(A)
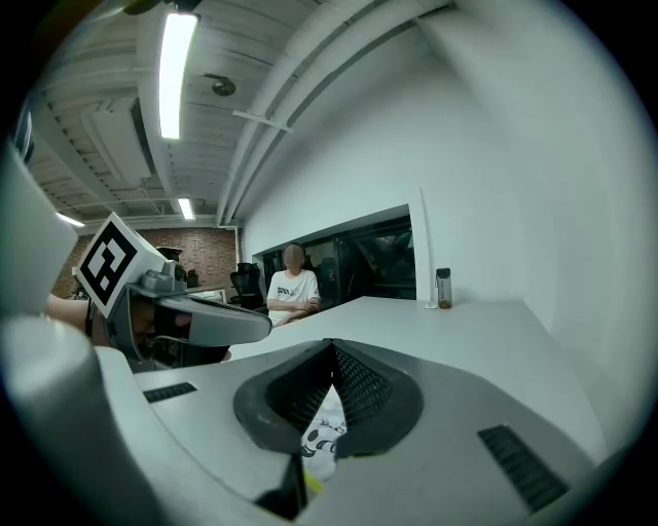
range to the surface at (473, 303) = 60.2 centimetres.
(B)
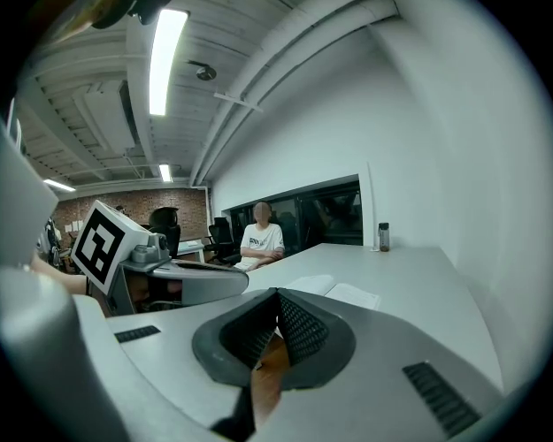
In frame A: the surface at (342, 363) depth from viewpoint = 8.7 centimetres.
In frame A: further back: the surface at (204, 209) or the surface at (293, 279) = The surface at (204, 209).
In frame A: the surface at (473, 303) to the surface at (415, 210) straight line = 61.3 centimetres.
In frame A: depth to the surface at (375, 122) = 95.2 centimetres.
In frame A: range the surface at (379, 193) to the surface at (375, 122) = 62.5 centimetres.
